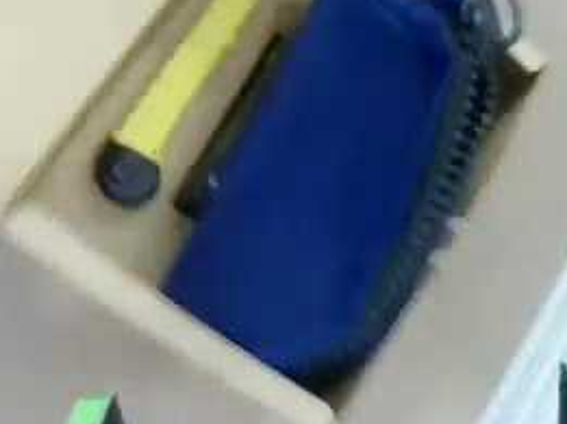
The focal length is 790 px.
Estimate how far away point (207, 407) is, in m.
0.421
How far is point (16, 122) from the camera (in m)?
0.317
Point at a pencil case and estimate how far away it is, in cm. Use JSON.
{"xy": [320, 155], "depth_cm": 38.3}
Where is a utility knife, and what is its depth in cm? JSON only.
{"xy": [172, 90], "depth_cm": 42.1}
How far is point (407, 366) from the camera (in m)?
0.473
